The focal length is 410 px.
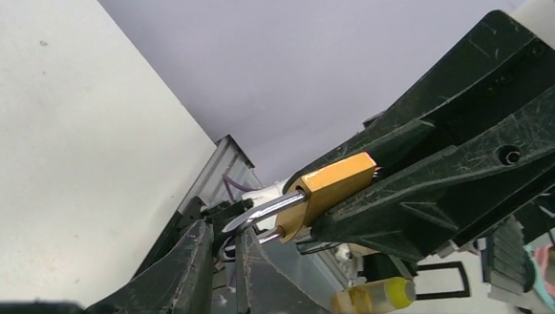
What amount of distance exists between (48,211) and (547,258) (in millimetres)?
2826

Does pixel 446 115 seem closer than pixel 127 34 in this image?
Yes

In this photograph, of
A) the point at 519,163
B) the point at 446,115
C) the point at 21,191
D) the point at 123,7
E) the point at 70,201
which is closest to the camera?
the point at 519,163

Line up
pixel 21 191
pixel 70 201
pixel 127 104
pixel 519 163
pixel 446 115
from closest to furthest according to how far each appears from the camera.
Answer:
pixel 519 163 < pixel 446 115 < pixel 21 191 < pixel 70 201 < pixel 127 104

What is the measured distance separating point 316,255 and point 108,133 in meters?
0.574

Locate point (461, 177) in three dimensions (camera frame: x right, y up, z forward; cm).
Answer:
(6.8, -0.8, 16.0)

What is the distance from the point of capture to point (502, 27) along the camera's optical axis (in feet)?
0.589

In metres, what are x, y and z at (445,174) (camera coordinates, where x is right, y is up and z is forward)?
(0.063, -0.007, 0.161)

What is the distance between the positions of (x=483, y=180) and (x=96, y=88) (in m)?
0.588

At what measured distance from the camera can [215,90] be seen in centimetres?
82.5

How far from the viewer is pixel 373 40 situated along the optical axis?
28.90 inches

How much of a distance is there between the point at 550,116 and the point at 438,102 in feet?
0.127

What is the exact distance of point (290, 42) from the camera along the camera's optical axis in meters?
0.757

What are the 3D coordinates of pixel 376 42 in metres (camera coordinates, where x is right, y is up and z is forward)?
(0.166, 0.193, 0.734)

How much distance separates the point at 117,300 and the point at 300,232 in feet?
0.282

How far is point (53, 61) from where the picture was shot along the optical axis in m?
0.579

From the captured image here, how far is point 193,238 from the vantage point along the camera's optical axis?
0.397 feet

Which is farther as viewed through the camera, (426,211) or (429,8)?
(429,8)

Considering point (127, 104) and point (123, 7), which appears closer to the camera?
point (127, 104)

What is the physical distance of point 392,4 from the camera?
70.2 cm

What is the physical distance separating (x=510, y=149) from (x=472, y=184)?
0.092 ft

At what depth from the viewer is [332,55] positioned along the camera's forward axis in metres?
0.758

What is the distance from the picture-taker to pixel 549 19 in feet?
0.612
